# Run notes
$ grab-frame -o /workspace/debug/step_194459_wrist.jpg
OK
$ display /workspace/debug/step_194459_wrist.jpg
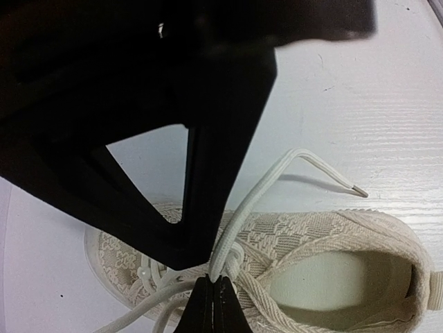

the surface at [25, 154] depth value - 4 cm
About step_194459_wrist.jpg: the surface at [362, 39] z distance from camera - 17 cm
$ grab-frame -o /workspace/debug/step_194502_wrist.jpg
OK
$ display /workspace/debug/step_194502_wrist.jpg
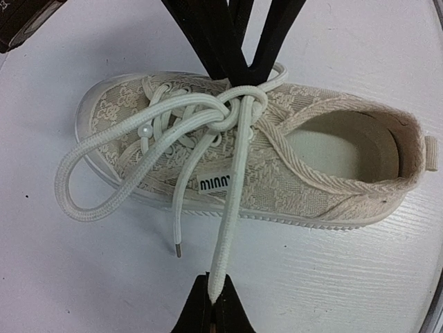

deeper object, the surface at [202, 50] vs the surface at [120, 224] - the surface at [120, 224]
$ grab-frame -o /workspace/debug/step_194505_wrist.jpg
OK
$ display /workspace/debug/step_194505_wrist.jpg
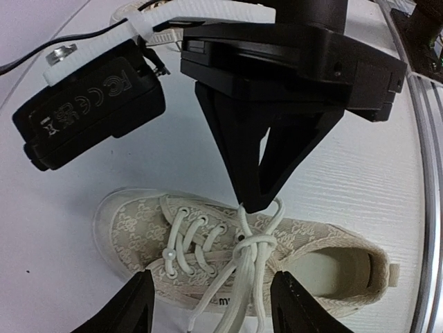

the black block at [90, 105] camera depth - 6 cm
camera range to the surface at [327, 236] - 14 cm
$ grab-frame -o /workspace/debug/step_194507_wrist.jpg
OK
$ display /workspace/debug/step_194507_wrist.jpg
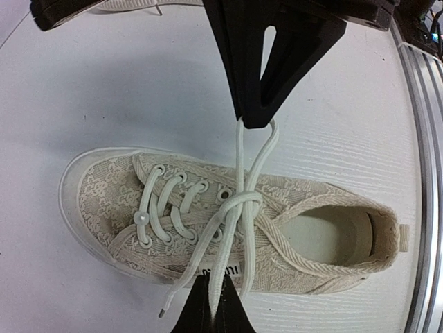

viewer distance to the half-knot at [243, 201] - 11 cm
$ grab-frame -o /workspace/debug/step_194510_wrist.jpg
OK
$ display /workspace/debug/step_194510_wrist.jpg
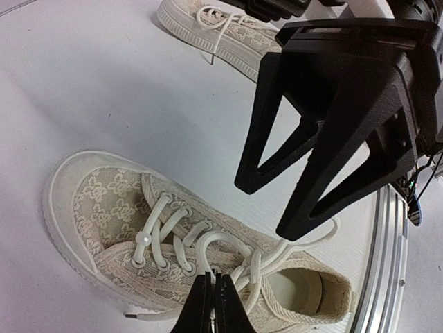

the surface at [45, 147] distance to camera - 19 cm
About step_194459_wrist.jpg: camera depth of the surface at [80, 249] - 23 cm
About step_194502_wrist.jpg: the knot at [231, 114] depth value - 10 cm
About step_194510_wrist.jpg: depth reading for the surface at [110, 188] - 15 cm
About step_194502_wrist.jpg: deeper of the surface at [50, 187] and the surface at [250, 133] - the surface at [50, 187]
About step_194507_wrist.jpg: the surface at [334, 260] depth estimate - 14 cm
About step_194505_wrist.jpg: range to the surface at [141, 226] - 18 cm
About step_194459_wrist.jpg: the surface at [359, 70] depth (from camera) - 17 cm
